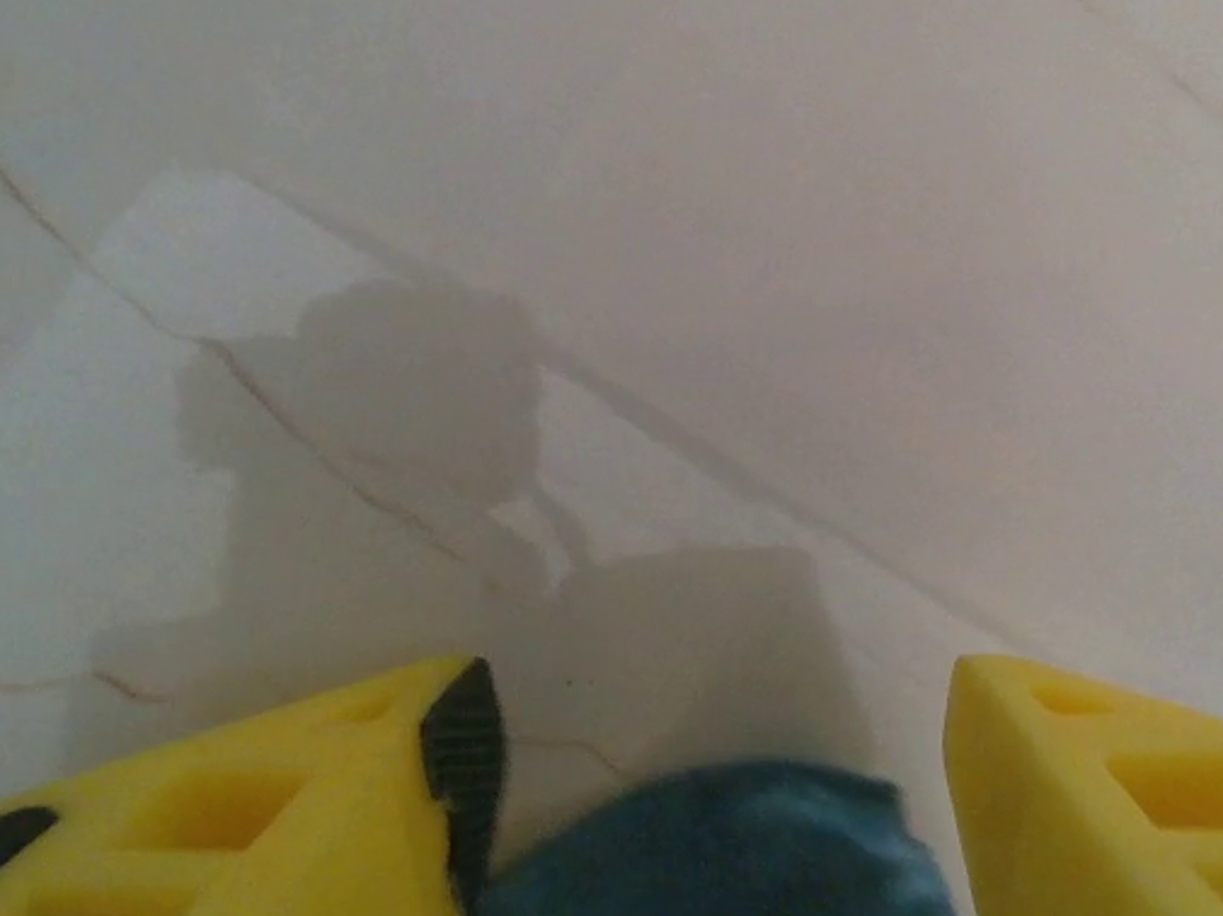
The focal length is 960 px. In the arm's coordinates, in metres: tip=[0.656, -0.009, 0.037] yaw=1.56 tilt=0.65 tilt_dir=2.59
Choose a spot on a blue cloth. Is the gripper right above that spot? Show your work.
Blue cloth: pixel (742, 846)
Spot straight below the gripper: (690, 687)
Error right in the picture ≈ 0.005 m
Error up in the picture ≈ -0.016 m
Picture right, in the arm's axes = (cos(yaw), sin(yaw)) = (cos(1.56), sin(1.56)) = (0.011, 1.000)
Picture up, in the arm's axes = (-sin(yaw), cos(yaw)) = (-1.000, 0.011)
Move = error right · picture right + error up · picture up = 0.005 · (0.011, 1.000) + (-0.016) · (-1.000, 0.011) = (0.016, 0.005) m
New position = tip + move = (0.656, -0.009) + (0.016, 0.005) = (0.672, -0.004) m
Length of the move = √(0.016² + 0.005²) = 0.017 m
Lined up (within 0.02 m)? 0.017 < 0.02, so yes
